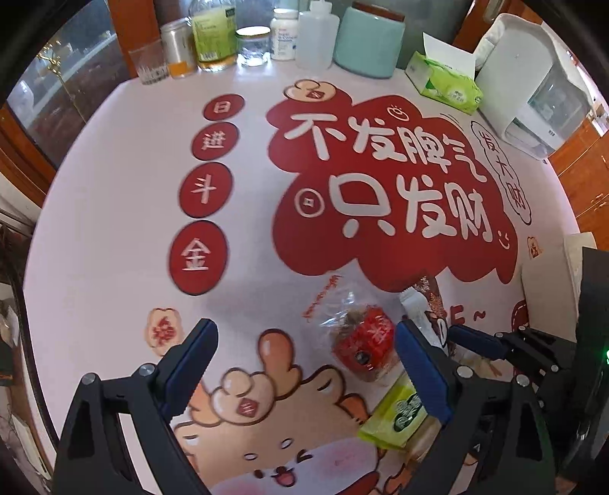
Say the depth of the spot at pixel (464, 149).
around 261 millimeters
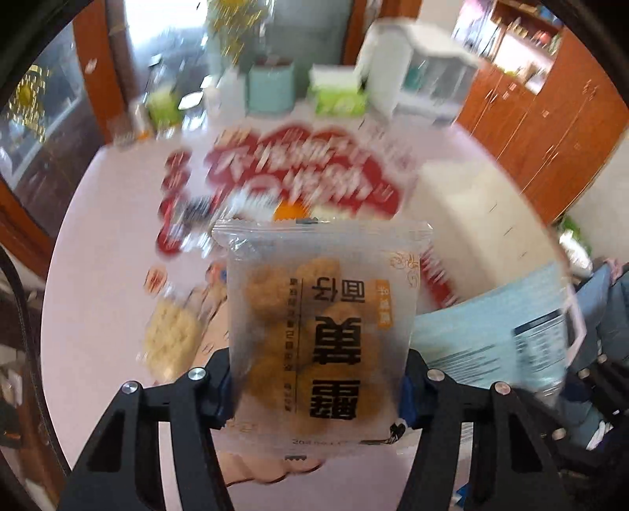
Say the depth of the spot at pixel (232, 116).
around 475 millimeters
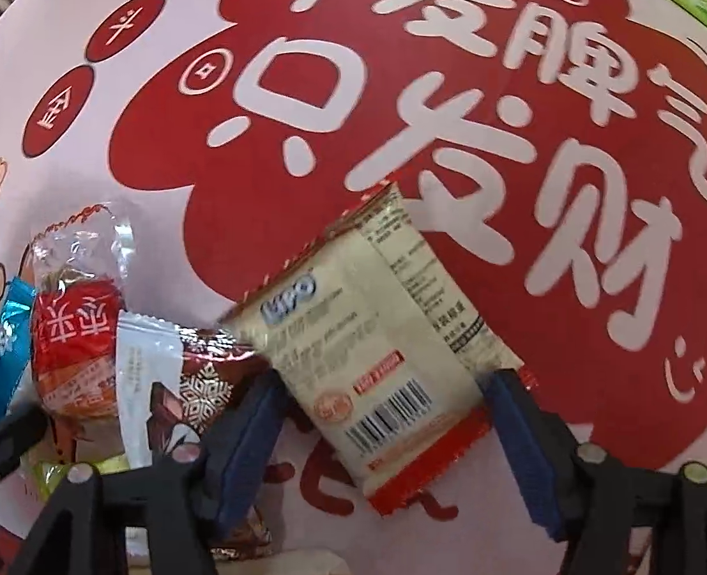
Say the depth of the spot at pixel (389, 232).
around 110 millimeters
